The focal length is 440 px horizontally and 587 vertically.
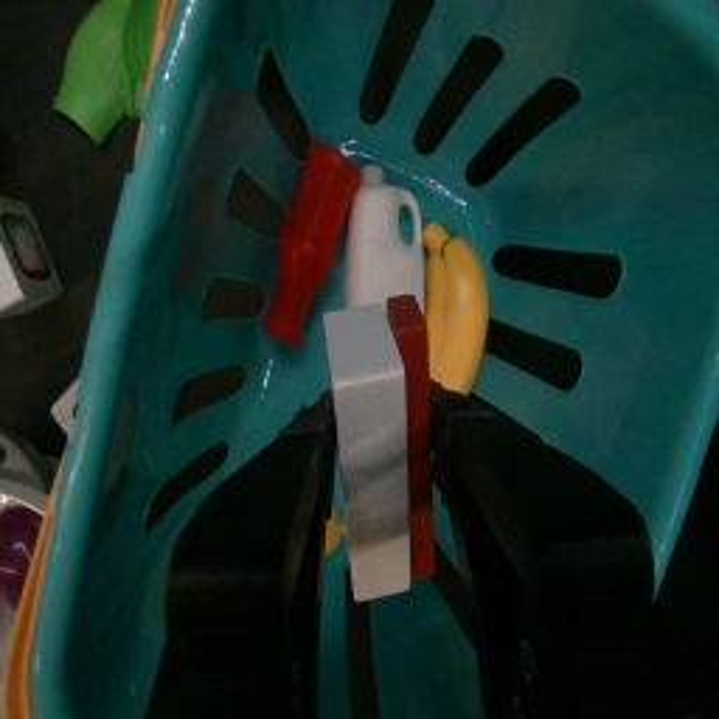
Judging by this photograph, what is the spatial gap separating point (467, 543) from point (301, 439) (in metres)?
0.05

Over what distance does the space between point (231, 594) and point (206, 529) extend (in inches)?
0.44

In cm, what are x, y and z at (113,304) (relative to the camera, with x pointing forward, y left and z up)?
(9.7, 5.5, 0.9)

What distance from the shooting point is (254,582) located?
0.07m

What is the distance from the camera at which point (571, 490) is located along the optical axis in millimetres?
81

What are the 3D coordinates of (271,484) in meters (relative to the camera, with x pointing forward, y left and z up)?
(0.091, 0.019, -0.020)

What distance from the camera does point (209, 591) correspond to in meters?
0.07

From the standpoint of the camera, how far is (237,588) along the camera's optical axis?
0.232 feet

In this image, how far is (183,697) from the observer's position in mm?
65

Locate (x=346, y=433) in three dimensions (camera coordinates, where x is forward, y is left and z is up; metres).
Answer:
(0.117, 0.004, -0.015)

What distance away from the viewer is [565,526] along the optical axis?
0.240 feet

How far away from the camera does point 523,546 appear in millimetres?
75

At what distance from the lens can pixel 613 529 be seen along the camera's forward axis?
0.07 meters

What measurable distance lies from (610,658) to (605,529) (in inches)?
0.57

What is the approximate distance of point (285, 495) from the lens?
0.09 meters

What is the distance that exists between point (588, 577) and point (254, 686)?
0.178 feet
